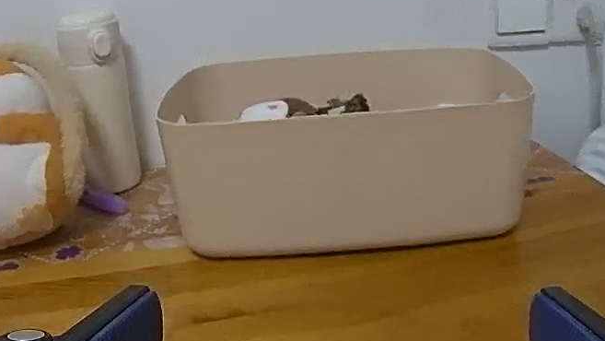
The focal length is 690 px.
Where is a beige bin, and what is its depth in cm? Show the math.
Location: (407, 171)
Endpoints: (167, 164), (529, 138)
Size in the image = sqrt((529 - 167)**2 + (164 - 138)**2) = 363 px
True size ~ 27.7 cm
Depth = focal length * true size / size in the image = 690 * 27.7 / 363 = 52.7 cm
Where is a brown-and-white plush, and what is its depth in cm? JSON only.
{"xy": [8, 130], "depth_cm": 53.3}
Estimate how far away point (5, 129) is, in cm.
53.2
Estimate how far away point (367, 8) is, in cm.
77.2
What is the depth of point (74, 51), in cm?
63.2
